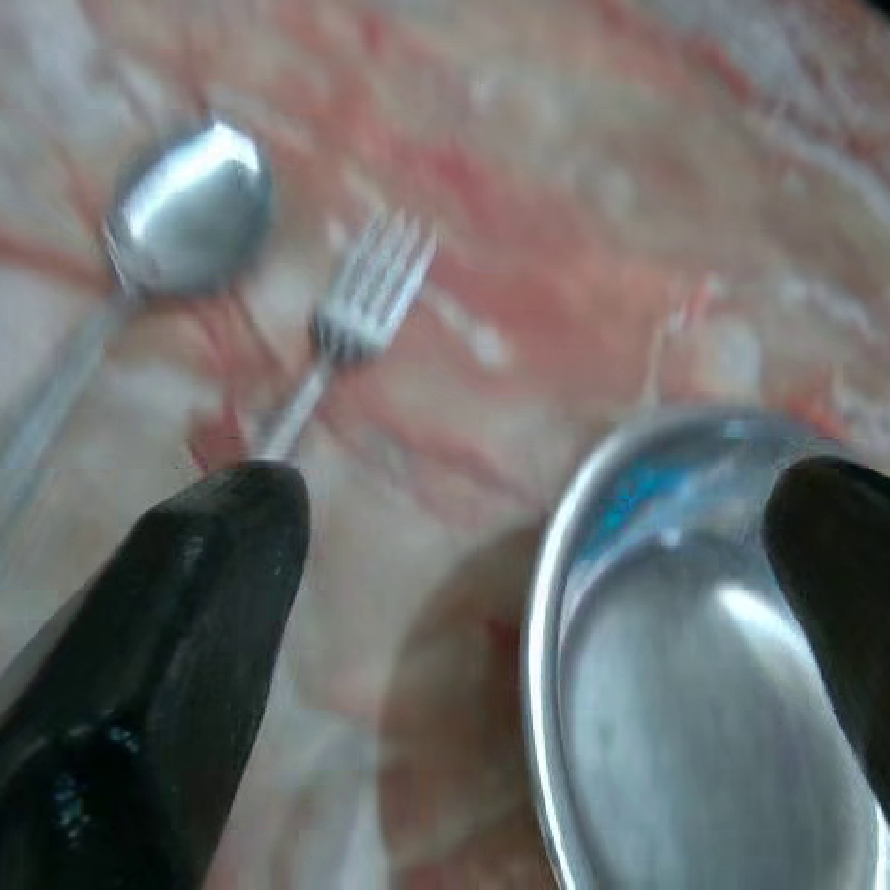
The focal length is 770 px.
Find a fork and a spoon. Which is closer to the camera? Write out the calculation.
Fork: at (346, 327), depth ~ 21.6 cm
Spoon: at (160, 231), depth ~ 18.9 cm
Comparison: 18.9 < 21.6
Answer: spoon
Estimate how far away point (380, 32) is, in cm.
30.7
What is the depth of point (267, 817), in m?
0.15
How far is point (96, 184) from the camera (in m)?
0.21
